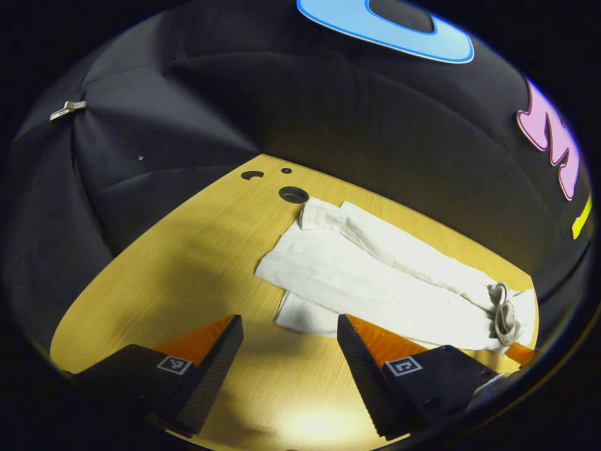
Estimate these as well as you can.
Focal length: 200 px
Question: Along the viewing direction, how far away is the wooden bench at [186, 263]? Tell me briefly.
Answer: The camera is 201 mm from the wooden bench at [186, 263].

Question: Along the viewing direction, how far away is the spot at pixel [401, 362]? Tell me briefly.
Answer: The camera is 64 mm from the spot at pixel [401, 362].

Question: Along the viewing direction, how far away is the spot at pixel [386, 141]? Tell me briefly.
Answer: The camera is 316 mm from the spot at pixel [386, 141].

Question: Along the viewing direction, how far away is the spot at pixel [200, 121]? Tell me briefly.
Answer: The camera is 366 mm from the spot at pixel [200, 121].

